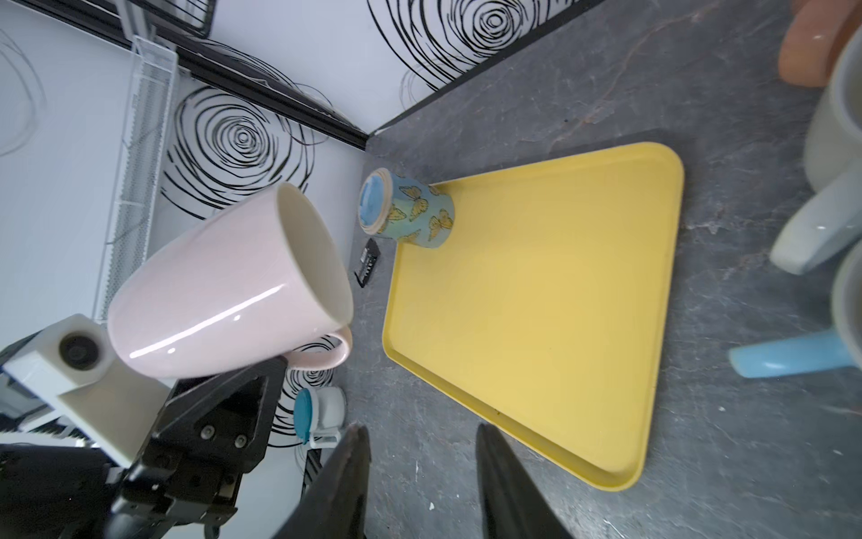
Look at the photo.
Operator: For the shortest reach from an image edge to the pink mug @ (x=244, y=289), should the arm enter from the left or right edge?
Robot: left
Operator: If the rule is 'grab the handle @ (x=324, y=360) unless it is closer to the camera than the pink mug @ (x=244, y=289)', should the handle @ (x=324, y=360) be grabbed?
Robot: yes
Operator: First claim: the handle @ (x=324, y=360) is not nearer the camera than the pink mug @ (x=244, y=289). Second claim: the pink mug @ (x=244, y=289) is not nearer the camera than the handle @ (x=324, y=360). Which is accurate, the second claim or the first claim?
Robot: the first claim
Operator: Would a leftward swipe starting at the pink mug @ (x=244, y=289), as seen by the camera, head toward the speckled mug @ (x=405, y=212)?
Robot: no
